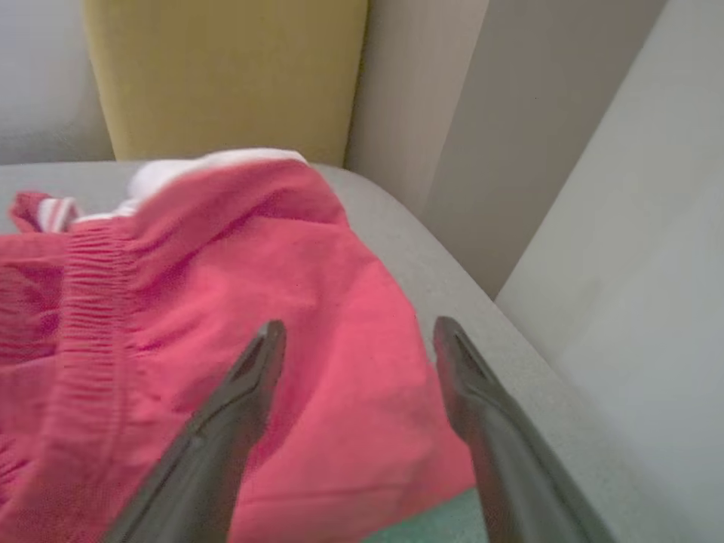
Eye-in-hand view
Which has the larger depth value, the spot at x=69, y=183 or the yellow backrest at x=225, y=76?
Answer: The yellow backrest at x=225, y=76
Which has the larger depth value, the spot at x=33, y=182 or the spot at x=400, y=44?
Answer: The spot at x=400, y=44
Which has the larger depth value, the spot at x=648, y=370 or the spot at x=373, y=219?
Answer: The spot at x=648, y=370
